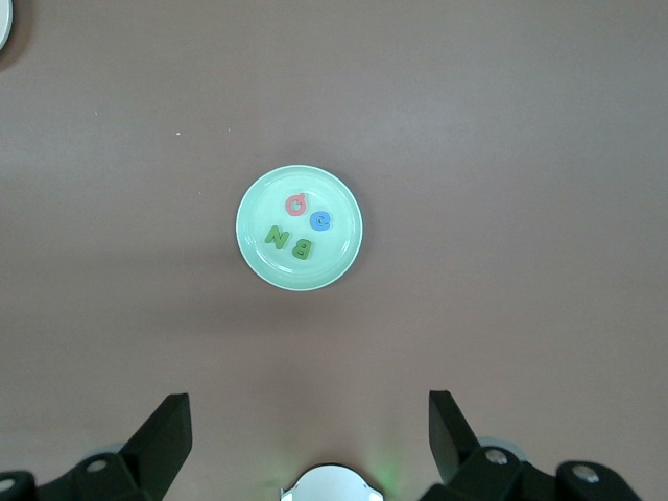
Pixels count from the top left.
The span of the pale green plate at x=297, y=216 from edge to edge is 197 millimeters.
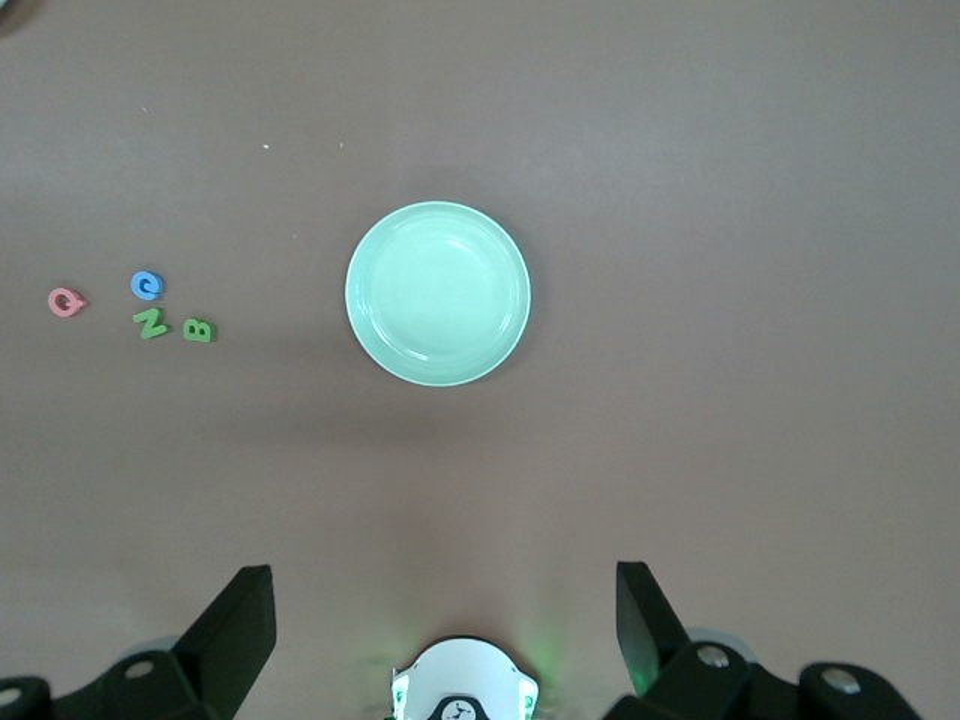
The span of the green plate at x=438, y=281 from edge to edge is 199 millimeters.
